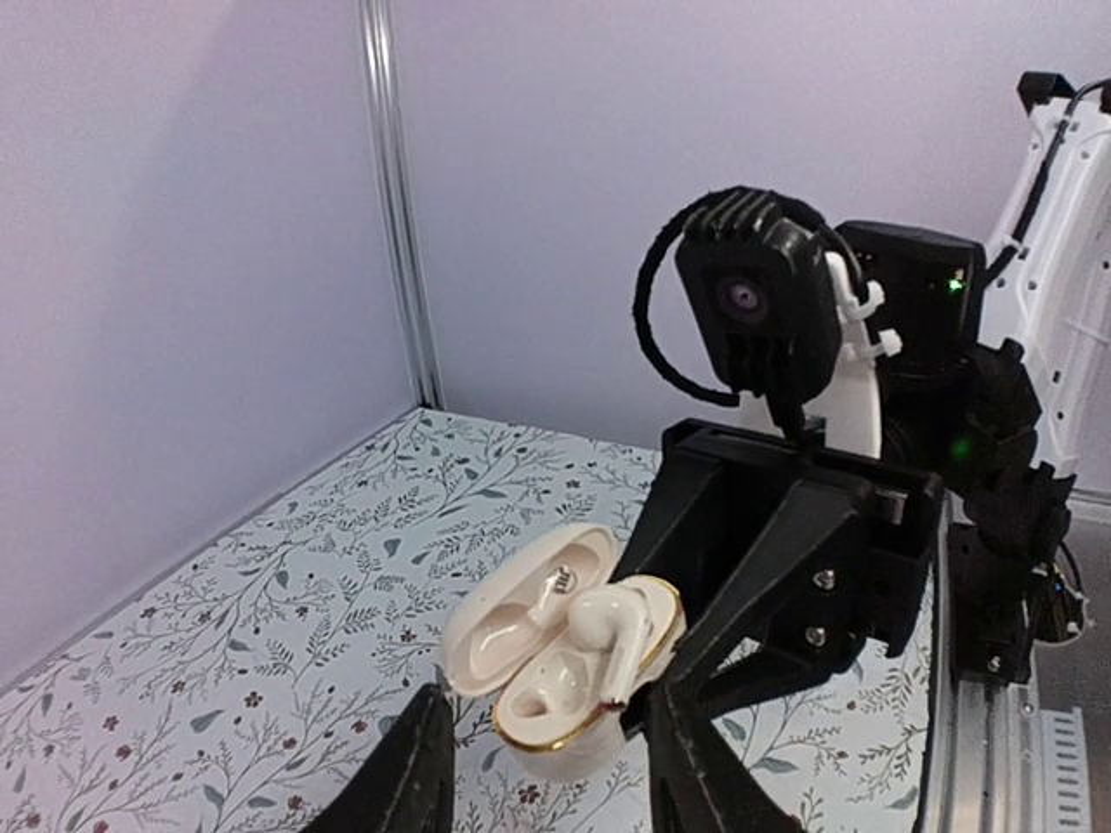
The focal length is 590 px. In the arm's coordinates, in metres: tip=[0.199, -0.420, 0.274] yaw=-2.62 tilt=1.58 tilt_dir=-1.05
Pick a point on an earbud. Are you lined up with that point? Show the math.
Earbud: pixel (608, 616)
Where the gripper would land if lowered vertically: (559, 768)
Gap right in the picture ≈ 0.011 m
Gap up in the picture ≈ 0.028 m
Picture right, in the arm's axes = (cos(yaw), sin(yaw)) = (cos(-2.62), sin(-2.62)) = (-0.867, -0.498)
Picture up, in the arm's axes = (-sin(yaw), cos(yaw)) = (0.498, -0.867)
Move = gap right * picture right + gap up * picture up = 0.011 * (-0.867, -0.498) + 0.028 * (0.498, -0.867) = (0.004, -0.030) m
Goal = tip + move = (0.199, -0.420) + (0.004, -0.030) = (0.203, -0.450) m
Length of the move = sqrt(0.004^2 + (-0.030)^2) = 0.030 m
Lined up (within 0.02 m)? 0.030 >= 0.02, so no
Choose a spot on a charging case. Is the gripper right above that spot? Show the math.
Charging case: pixel (507, 642)
Where the gripper would land if lowered vertically: (559, 768)
Gap right in the picture ≈ -0.010 m
Gap up in the picture ≈ 0.028 m
Picture right, in the arm's axes = (cos(yaw), sin(yaw)) = (cos(-2.62), sin(-2.62)) = (-0.867, -0.498)
Picture up, in the arm's axes = (-sin(yaw), cos(yaw)) = (0.498, -0.867)
Move = gap right * picture right + gap up * picture up = -0.010 * (-0.867, -0.498) + 0.028 * (0.498, -0.867) = (0.023, -0.019) m
Goal = tip + move = (0.199, -0.420) + (0.023, -0.019) = (0.222, -0.439) m
Length of the move = sqrt(0.023^2 + (-0.019)^2) = 0.030 m
Lined up (within 0.02 m)? 0.030 >= 0.02, so no
